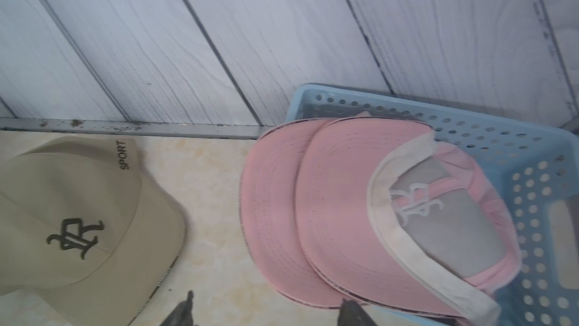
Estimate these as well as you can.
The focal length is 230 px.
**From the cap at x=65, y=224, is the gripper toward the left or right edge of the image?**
right

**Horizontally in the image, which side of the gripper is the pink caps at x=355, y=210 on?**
right

